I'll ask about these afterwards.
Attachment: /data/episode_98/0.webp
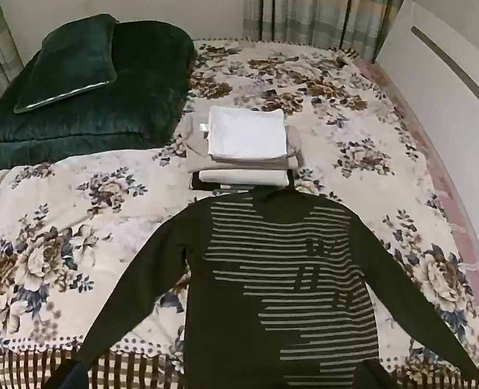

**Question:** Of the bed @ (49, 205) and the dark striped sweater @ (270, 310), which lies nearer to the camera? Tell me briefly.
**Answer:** That's the dark striped sweater.

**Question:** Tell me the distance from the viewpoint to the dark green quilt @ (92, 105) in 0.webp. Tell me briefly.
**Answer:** I'd say 98.8 centimetres.

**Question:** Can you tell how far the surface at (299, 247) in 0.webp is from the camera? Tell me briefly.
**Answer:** 79.2 centimetres or so.

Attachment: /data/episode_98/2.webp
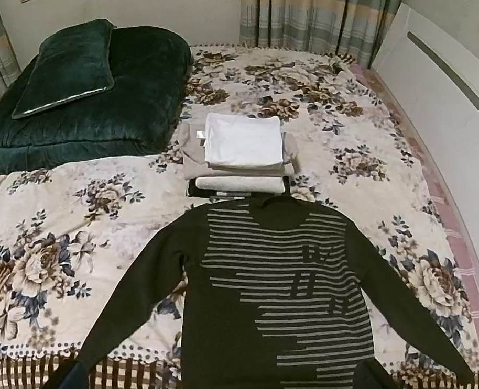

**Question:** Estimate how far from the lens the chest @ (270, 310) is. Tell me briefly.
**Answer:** 68.8 centimetres from the camera.

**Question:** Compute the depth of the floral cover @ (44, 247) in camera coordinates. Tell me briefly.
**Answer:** Its depth is about 77.9 centimetres.

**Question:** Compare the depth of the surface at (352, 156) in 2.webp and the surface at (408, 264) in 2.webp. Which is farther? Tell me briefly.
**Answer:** It would be the surface at (352, 156) in 2.webp.

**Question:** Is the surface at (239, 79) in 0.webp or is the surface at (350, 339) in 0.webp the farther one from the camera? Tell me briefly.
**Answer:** The farther one is the surface at (239, 79) in 0.webp.

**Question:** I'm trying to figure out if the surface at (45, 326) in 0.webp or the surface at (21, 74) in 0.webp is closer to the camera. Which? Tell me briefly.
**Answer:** I'd say the surface at (45, 326) in 0.webp.

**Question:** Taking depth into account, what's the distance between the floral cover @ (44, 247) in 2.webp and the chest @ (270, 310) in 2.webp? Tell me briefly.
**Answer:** approx 64.5 centimetres

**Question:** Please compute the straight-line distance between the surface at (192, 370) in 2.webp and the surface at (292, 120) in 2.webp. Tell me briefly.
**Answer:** Around 92.7 centimetres.

